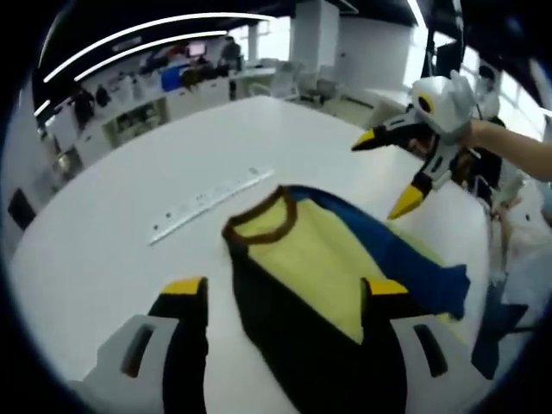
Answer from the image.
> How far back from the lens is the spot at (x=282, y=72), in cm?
175.3 centimeters
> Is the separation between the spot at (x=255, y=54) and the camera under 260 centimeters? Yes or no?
No
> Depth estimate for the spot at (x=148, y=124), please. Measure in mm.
2648 millimeters
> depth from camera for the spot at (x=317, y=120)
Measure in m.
0.643 meters
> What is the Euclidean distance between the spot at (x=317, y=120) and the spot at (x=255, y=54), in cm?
500.7 centimeters
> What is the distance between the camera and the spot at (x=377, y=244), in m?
0.251 meters
